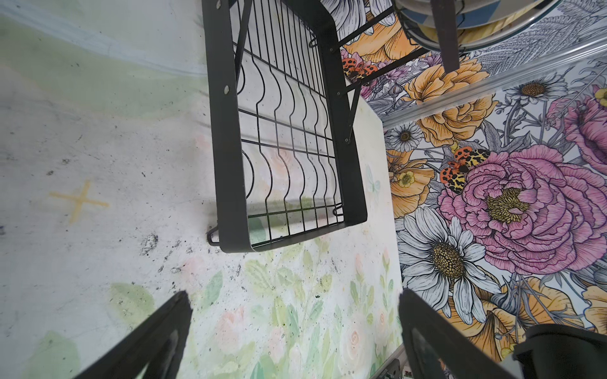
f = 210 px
[request] What's the camera's distance to pixel [319, 45]? I need it in centimetres. Tell me briefly.
[reply] It's 47.0 centimeters away.
[request] I'm trying to tell which is farther from the camera, pixel [257, 107] or pixel [153, 85]. Tell me briefly.
[reply] Pixel [257, 107] is further.
[request] How big is the depth gap between pixel [471, 203] and pixel [175, 231]? I need it in centimetres. Tell me briefly.
[reply] 47.1 centimeters, approximately.
[request] How far off is pixel [193, 262] from whoever took this picture? I need it in centimetres. Tell me briefly.
[reply] I'd say 22.0 centimeters.
[request] Could you check if pixel [506, 181] is closer to the camera than 36 centimeters?
[reply] no
[request] dist pixel [153, 85] to pixel [319, 45]? I need it in centimetres. Tell me briefly.
[reply] 37.1 centimeters
